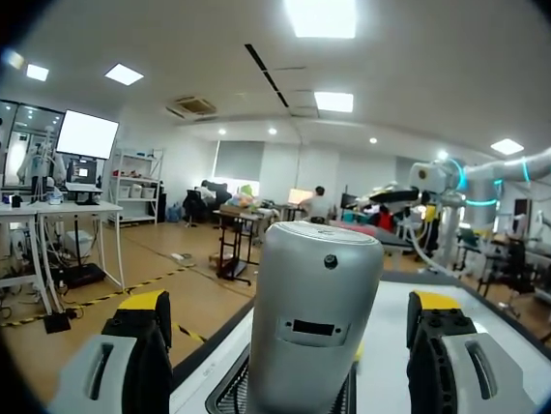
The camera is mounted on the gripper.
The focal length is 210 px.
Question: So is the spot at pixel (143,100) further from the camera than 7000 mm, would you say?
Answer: nope

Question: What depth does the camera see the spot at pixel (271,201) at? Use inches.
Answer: 205.9 in from the camera.

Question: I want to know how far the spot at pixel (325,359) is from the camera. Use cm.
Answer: Roughly 5.9 cm from the viewpoint.

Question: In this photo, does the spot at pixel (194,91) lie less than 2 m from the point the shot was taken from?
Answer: nope

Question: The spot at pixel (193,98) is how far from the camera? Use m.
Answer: It's 3.263 m away.

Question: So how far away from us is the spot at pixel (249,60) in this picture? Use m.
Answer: Around 2.103 m.

